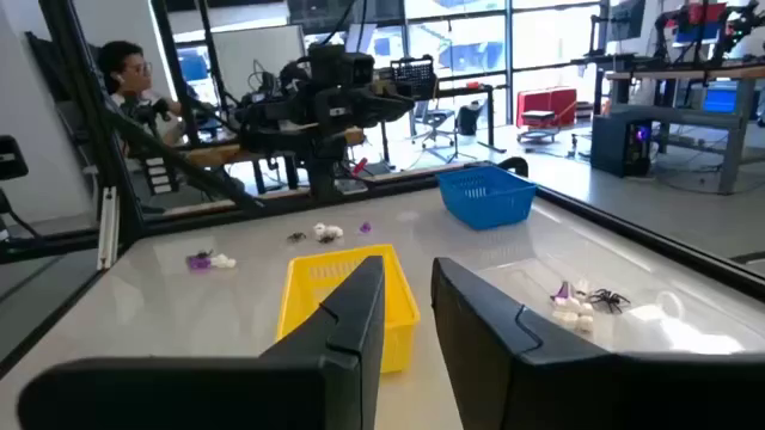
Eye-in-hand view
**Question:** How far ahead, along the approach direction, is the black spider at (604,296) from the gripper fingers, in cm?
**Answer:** Measured along the approach axis, the fingertips are short of the black spider at (604,296) by 23.3cm.

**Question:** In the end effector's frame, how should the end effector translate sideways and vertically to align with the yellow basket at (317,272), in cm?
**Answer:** To center the yellow basket at (317,272) on the tool axis, the gripper moves 8.1cm to the left and 15.4cm down.

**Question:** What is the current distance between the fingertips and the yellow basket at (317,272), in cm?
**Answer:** The distance separating the yellow basket from the fingertips is 32.8cm.

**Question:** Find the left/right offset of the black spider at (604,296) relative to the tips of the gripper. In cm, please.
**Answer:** Measured sideways from the fingers, the position of the black spider at (604,296) is 20.9cm to the right.

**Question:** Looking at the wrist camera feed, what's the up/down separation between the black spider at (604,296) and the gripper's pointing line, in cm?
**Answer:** For the arm to point straight at the black spider at (604,296), its up/down shift in the gripper's own frame is 15.6cm down.

